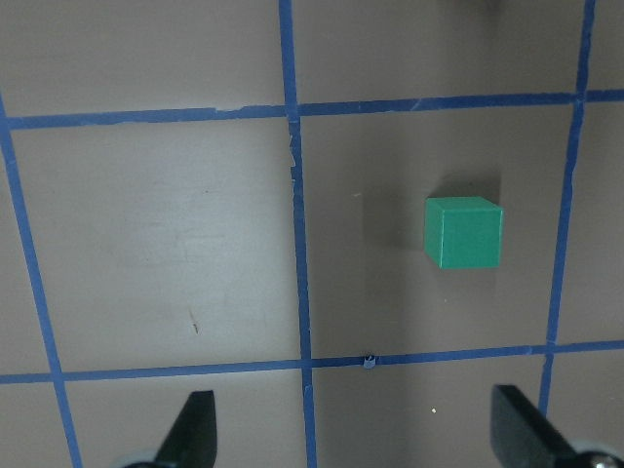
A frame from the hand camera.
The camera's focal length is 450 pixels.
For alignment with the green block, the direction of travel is right.
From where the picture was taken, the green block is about 14 inches away.
